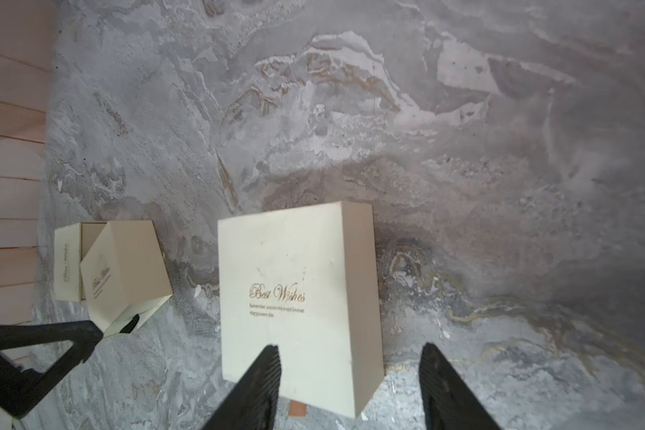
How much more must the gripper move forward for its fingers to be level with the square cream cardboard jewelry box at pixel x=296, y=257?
roughly 0.053 meters
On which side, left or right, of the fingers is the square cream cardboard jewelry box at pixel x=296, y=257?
left
